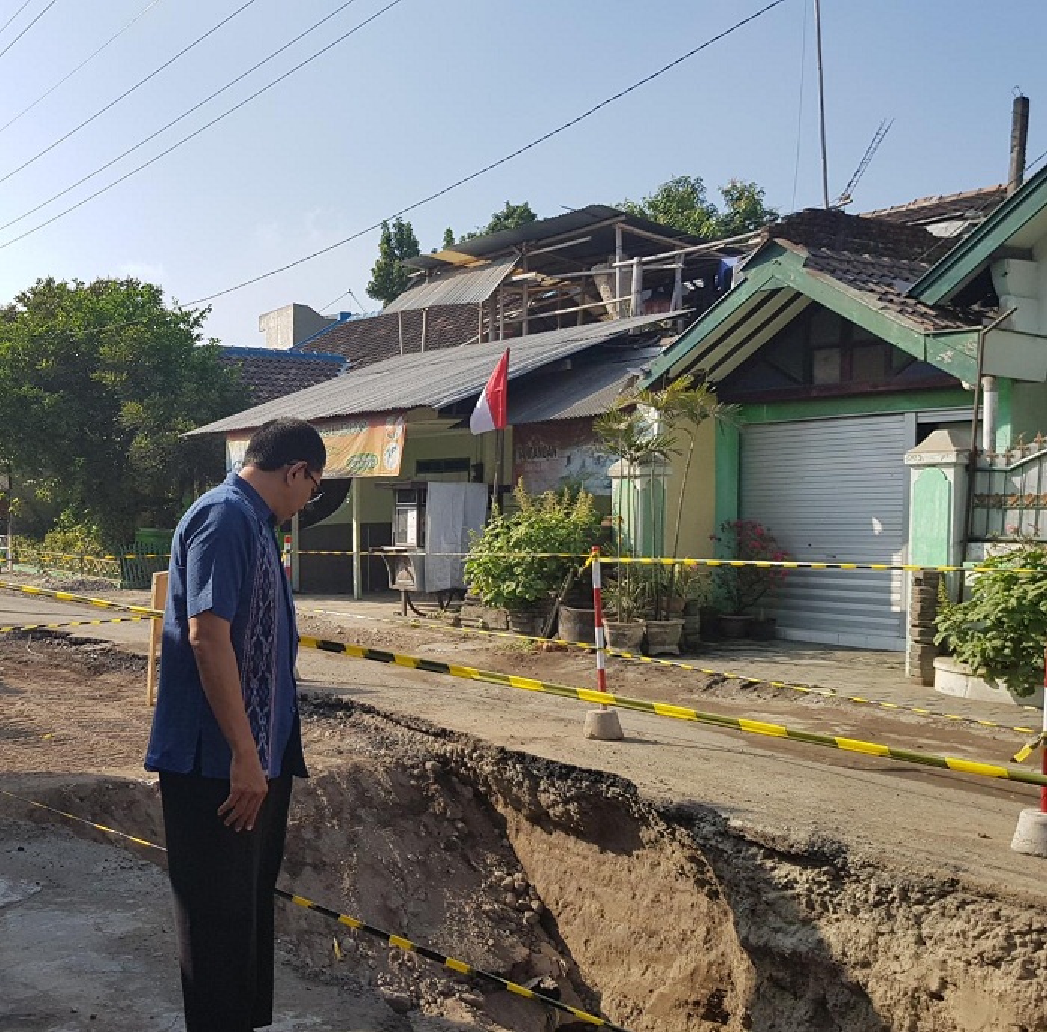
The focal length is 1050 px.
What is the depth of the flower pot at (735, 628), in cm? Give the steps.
Opposite edges: (717, 618), (753, 618)
Real span: about 38.7 cm
Span in the image = 753 - 717 = 36 px
Depth = focal length * real span / span in the image = 1050 * 38.7 / 36 = 1128.8 cm
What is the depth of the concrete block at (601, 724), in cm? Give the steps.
Opposite edges: (583, 730), (622, 730)
Real span: about 25.4 cm
Span in the image = 622 - 583 = 39 px
Depth = focal length * real span / span in the image = 1050 * 25.4 / 39 = 683.8 cm
